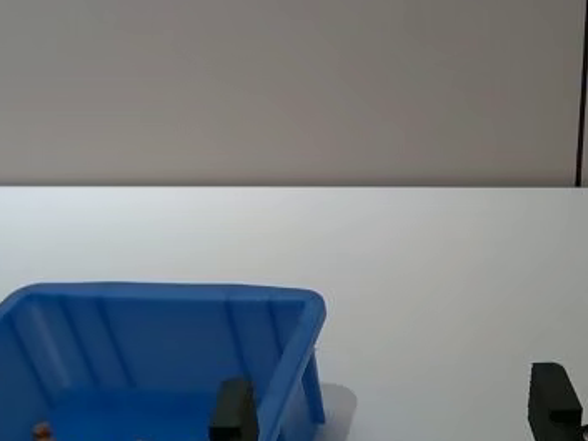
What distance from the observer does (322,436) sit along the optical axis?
34.5cm

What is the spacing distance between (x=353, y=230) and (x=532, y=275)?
145 mm

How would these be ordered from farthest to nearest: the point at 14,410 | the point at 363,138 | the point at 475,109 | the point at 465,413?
the point at 363,138
the point at 475,109
the point at 14,410
the point at 465,413

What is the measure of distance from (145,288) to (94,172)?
0.335 metres

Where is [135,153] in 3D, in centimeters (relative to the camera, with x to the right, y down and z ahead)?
(-14.7, -6.3, 63.8)

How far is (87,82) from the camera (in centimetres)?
61.2

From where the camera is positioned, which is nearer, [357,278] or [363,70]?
[357,278]

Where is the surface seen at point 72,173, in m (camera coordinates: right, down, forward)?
(-0.214, -0.046, 0.671)

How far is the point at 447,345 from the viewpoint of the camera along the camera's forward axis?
0.389m

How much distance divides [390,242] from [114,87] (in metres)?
0.291

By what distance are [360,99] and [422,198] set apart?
9.8 cm

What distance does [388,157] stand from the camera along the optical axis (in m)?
0.567

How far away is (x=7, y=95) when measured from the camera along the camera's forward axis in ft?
2.114

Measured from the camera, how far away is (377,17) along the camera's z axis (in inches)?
20.02

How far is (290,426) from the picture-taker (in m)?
0.300

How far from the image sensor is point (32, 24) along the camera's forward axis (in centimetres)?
59.7

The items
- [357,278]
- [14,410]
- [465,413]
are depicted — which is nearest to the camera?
[465,413]

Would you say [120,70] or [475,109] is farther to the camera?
[120,70]

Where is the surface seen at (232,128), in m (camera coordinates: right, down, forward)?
(-0.053, -0.082, 0.595)

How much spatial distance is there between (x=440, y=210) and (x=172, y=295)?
25.2cm

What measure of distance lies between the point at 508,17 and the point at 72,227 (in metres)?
0.403

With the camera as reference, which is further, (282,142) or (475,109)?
(282,142)

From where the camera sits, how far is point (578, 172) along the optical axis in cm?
52.7
